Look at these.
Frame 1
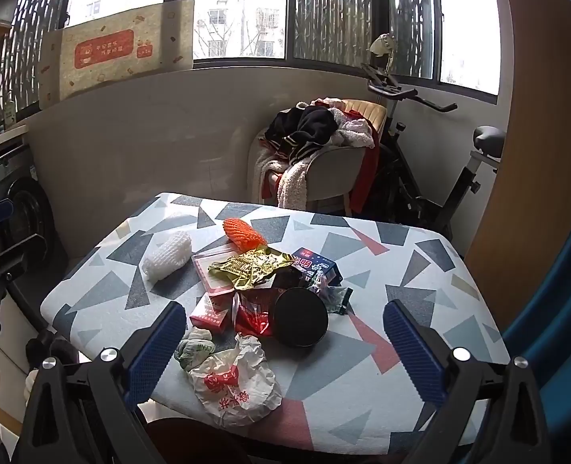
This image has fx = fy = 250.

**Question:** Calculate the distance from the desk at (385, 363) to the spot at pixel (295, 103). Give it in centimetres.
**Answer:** approximately 142 centimeters

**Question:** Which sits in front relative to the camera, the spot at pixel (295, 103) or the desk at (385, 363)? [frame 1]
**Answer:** the desk at (385, 363)

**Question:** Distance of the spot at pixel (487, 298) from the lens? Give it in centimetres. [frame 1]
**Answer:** approximately 54 centimeters

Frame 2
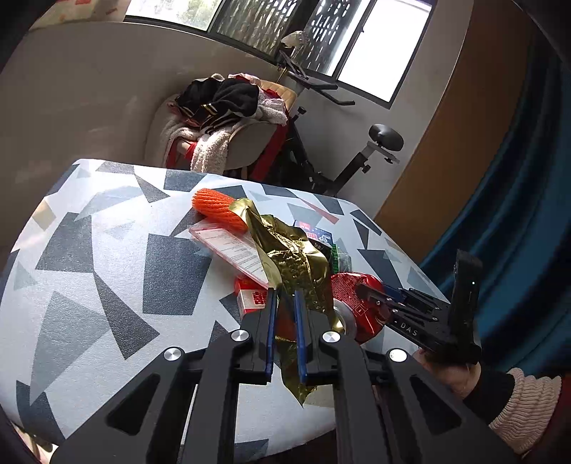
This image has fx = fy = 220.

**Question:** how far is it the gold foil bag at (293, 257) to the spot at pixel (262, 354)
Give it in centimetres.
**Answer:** approximately 11 centimeters

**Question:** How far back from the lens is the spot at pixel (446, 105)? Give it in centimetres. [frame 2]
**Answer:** approximately 55 centimeters

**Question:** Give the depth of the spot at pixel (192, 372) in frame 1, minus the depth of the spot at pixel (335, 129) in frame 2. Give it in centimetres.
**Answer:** -107 centimeters

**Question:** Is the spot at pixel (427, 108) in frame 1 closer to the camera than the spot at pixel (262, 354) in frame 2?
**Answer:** no

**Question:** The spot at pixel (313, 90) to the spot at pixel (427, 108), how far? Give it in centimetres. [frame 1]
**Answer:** approximately 71 centimeters

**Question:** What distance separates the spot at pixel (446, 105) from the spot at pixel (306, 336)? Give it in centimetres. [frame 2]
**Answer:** approximately 94 centimeters

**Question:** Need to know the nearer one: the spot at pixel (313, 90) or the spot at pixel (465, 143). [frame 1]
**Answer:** the spot at pixel (465, 143)

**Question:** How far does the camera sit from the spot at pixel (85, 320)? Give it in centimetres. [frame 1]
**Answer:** approximately 34 centimeters

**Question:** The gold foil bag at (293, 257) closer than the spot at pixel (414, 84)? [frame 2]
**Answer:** yes

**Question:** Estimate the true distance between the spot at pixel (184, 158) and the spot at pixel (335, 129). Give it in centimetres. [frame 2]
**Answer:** approximately 100 centimeters

